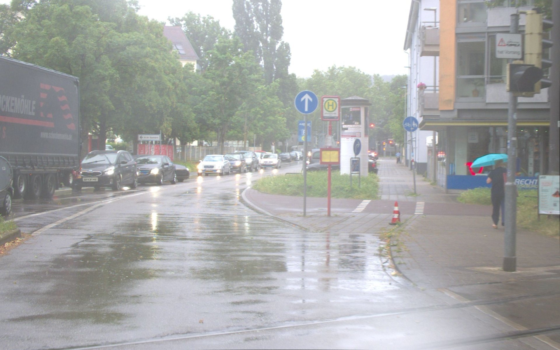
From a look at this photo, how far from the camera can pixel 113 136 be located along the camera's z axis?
7622cm

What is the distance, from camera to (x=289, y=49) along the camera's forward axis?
24870 mm

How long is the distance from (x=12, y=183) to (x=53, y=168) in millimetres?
14186

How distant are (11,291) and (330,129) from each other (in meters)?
14.8

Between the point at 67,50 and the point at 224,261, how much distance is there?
2407 centimetres

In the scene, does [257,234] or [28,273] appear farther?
[257,234]

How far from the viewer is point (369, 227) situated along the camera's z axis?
22.1 metres

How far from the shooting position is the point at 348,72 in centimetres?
2484

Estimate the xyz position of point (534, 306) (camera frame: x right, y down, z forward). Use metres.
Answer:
(2.75, 1.44, 10.73)

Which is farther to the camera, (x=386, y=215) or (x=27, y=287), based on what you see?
(x=386, y=215)

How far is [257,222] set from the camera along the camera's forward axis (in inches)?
987

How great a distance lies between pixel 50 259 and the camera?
14307 millimetres

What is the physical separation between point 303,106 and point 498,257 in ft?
33.2

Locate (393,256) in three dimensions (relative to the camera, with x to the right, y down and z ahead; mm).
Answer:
(1814, 1330, 15788)

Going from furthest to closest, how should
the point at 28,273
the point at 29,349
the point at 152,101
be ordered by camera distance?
the point at 152,101 → the point at 28,273 → the point at 29,349

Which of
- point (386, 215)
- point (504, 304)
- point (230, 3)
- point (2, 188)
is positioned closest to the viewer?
point (504, 304)

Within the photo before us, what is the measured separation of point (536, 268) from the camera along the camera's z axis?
1419 cm

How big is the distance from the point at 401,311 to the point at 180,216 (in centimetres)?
1532

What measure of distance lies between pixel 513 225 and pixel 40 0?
174ft

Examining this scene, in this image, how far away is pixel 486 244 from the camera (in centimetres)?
1798

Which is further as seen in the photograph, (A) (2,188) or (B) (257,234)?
(B) (257,234)

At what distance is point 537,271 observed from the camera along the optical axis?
45.1ft

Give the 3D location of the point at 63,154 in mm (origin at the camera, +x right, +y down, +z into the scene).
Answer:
(-6920, -534, 32227)
